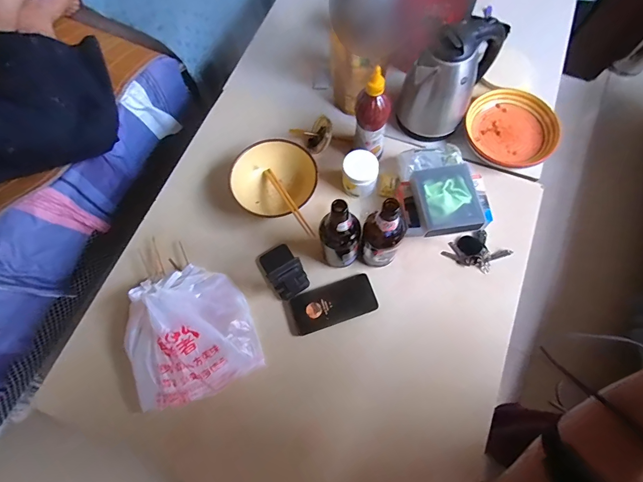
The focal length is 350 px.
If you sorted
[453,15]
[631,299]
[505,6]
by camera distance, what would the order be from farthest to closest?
[505,6] → [631,299] → [453,15]

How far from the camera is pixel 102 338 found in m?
0.700

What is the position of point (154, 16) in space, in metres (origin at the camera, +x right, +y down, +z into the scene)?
(-0.540, -0.727, 1.144)

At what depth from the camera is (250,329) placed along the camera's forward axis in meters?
0.662

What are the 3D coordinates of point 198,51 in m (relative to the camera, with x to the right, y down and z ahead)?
(-0.437, -0.673, 1.254)

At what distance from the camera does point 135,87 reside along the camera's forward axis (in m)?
1.060

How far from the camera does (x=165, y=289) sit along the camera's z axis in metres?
0.627

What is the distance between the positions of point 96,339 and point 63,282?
47.5 centimetres

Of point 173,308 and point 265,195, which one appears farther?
point 265,195

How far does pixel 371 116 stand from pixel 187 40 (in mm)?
894

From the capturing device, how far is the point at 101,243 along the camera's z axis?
113.4 cm

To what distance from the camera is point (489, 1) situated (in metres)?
1.219

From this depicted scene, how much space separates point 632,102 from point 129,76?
7.011 feet

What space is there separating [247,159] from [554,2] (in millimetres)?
1099

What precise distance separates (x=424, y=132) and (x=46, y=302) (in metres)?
1.155

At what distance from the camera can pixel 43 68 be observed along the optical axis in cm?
92.6

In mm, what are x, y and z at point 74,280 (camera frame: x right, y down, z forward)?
(-754, 123, 1078)

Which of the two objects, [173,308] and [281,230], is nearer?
[173,308]

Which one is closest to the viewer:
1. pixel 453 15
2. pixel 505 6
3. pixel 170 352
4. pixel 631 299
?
pixel 170 352

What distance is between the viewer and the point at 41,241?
975 millimetres

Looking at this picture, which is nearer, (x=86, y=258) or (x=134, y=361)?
(x=134, y=361)

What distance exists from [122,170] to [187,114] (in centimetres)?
31.0

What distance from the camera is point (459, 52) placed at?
630 mm
